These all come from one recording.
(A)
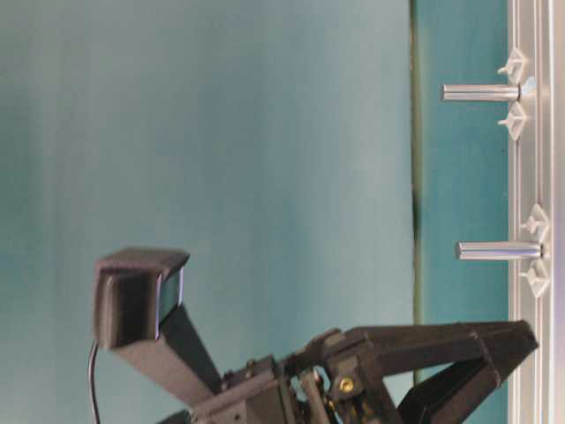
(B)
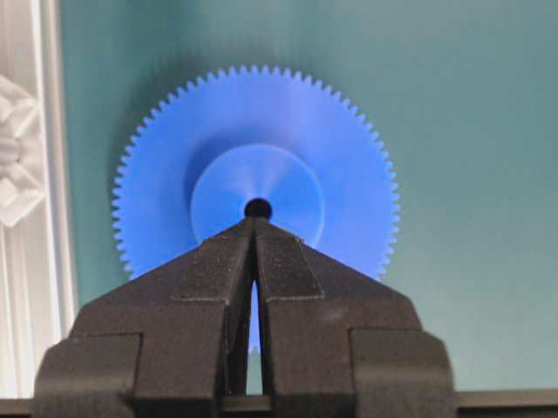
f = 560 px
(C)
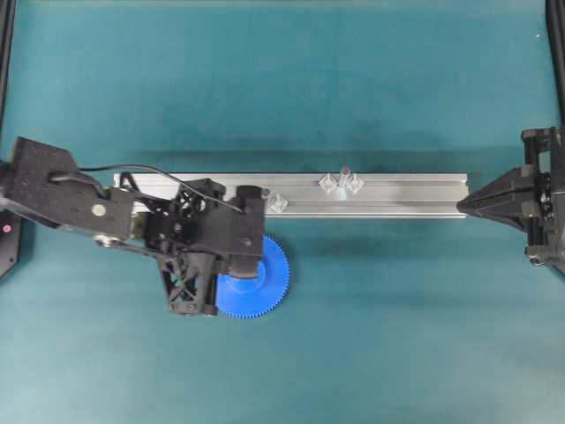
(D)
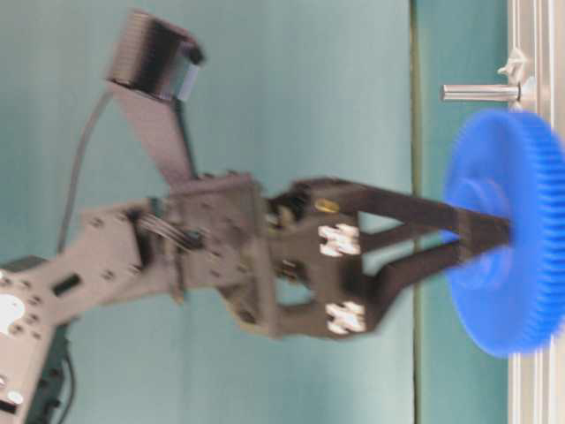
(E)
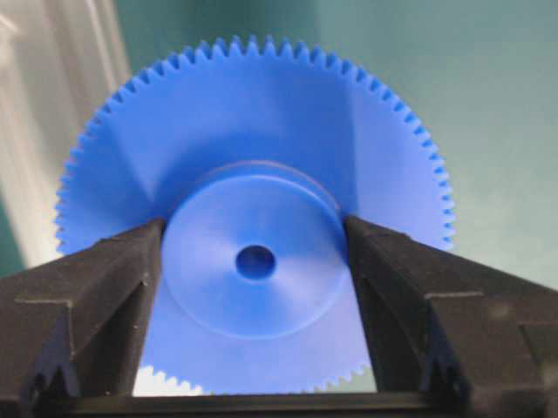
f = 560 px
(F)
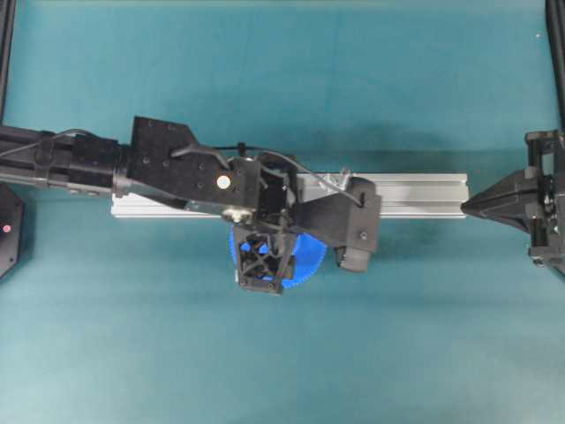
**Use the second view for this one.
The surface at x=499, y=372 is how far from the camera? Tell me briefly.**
About 26.9cm.

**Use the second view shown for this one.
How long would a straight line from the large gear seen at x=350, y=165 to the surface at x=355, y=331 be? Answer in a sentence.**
They're about 16.5cm apart.

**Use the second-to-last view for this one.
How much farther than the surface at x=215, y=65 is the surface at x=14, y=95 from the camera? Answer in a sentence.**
It's 7.8cm deeper.

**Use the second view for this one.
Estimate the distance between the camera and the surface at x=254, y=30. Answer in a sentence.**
I'd estimate 25.3cm.

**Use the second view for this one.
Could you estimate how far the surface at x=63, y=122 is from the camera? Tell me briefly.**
About 25.2cm from the camera.

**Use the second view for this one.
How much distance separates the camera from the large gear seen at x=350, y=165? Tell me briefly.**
Looks like 24.9cm.

